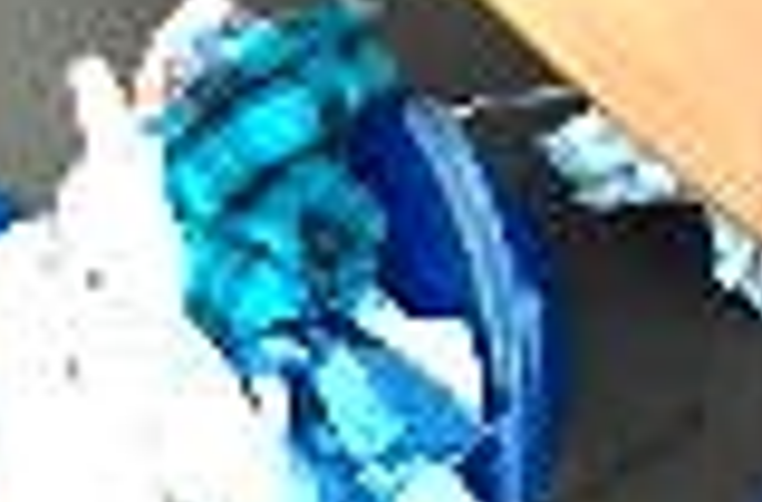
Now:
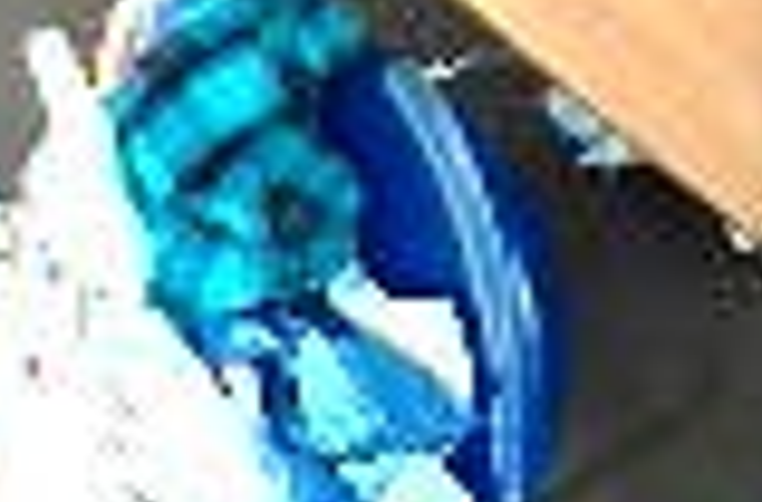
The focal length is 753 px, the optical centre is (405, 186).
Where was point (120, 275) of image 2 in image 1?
[161, 286]
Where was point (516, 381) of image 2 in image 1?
[520, 399]
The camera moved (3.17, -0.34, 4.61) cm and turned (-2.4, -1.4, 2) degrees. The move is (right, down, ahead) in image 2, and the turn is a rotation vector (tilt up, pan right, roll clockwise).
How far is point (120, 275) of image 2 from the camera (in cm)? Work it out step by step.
In image 1: (161, 286)
Lens distortion: too large to triangulate
Estimated depth ≈ 50.3 cm
